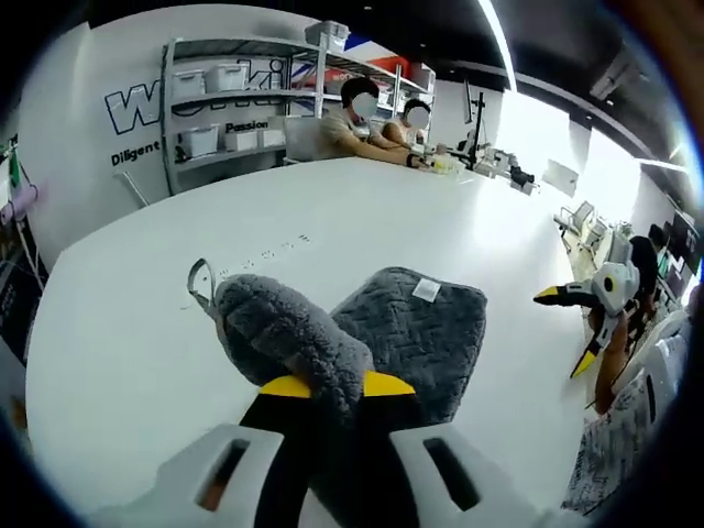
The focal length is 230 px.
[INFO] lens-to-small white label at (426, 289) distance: 0.293 m
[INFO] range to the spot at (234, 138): 1.741 m
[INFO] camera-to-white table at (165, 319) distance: 0.253 m
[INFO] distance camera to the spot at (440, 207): 0.679 m
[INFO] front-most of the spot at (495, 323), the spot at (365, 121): the spot at (495, 323)
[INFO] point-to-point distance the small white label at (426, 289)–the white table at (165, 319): 0.369 m
